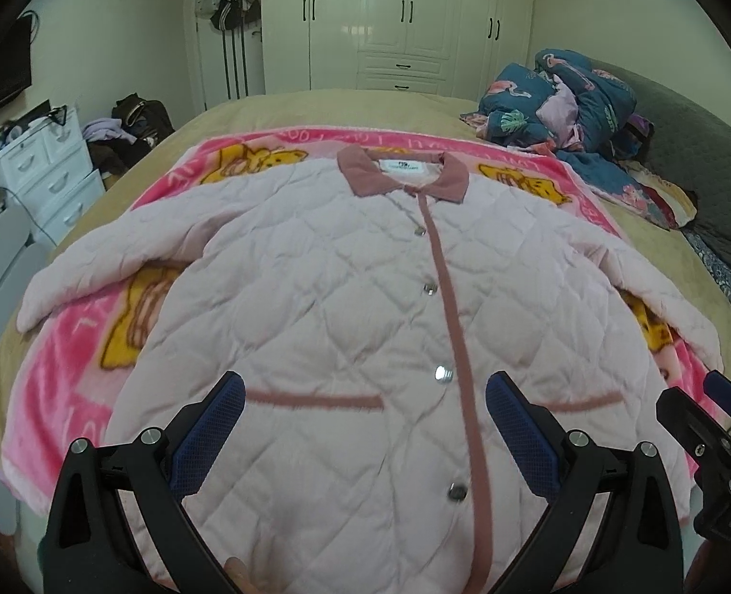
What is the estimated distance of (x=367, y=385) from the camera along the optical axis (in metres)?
0.224

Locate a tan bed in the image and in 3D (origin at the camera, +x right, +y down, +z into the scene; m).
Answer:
(315, 105), at (-0.211, -0.816, 1.051)

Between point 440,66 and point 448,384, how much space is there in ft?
9.266

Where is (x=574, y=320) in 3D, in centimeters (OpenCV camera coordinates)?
(23.4, 2.7, 26.9)

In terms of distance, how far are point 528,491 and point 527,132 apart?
981 millimetres

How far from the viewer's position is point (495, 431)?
0.198m

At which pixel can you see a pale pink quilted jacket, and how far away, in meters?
[345, 296], 0.285 meters

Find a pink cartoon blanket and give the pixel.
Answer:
(52, 373)

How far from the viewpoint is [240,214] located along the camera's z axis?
0.364 meters

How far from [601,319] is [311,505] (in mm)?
349

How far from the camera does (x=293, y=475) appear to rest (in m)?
0.164

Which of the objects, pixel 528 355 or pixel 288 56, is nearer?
pixel 528 355

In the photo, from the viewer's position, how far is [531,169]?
2.152 feet

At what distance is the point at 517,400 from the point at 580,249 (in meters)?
0.394

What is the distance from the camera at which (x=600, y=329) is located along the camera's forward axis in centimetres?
25.7

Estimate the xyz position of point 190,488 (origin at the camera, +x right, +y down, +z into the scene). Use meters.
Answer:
(-0.050, 0.055, 0.060)

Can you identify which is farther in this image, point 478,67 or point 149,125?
point 478,67

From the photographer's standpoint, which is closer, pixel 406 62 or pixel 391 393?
pixel 391 393

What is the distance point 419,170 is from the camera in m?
0.502

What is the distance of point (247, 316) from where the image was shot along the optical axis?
10.34 inches
